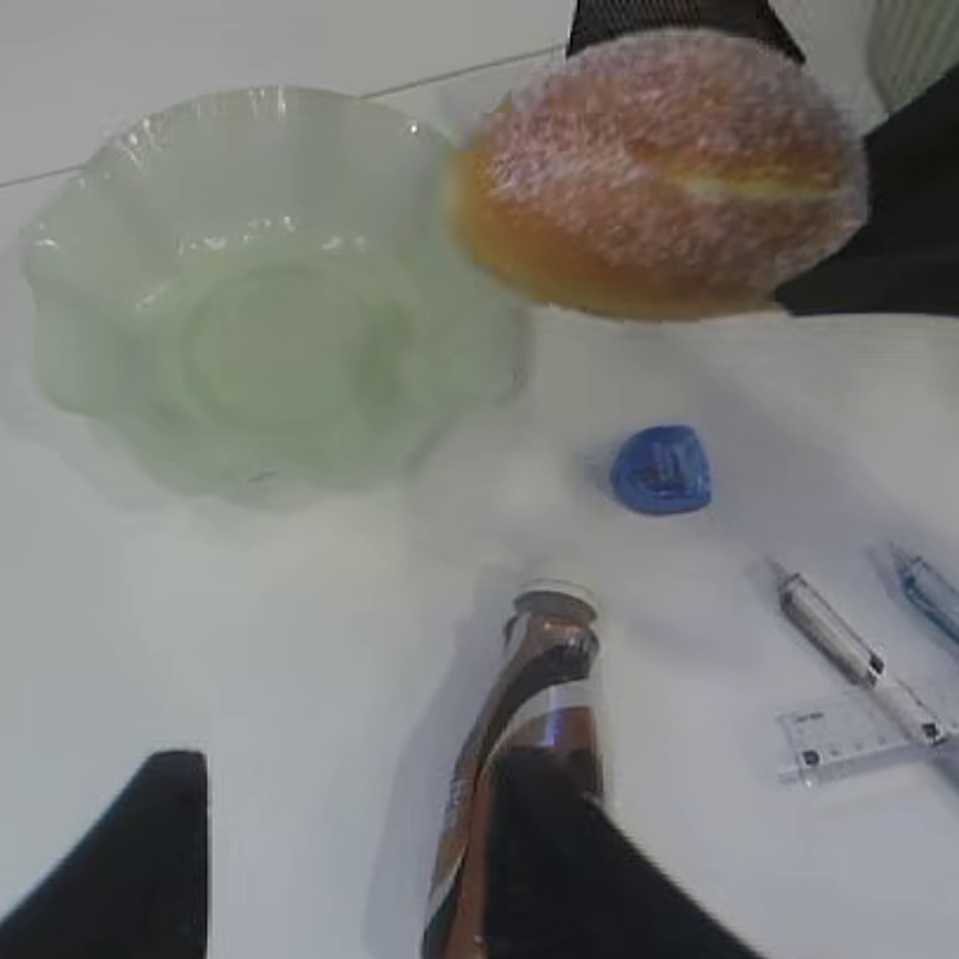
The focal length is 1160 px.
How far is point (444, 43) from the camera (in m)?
0.633
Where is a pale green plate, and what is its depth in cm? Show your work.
Pixel: (262, 305)
Opposite edges: (268, 88), (280, 474)
Span in the image = √((280 − 268)² + (474 − 88)²) = 386 px
Real span ≈ 18.3 cm
Depth = focal length × real span / span in the image = 1160 × 18.3 / 386 = 55.0 cm
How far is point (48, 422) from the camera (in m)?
0.538
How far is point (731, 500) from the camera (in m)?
0.515
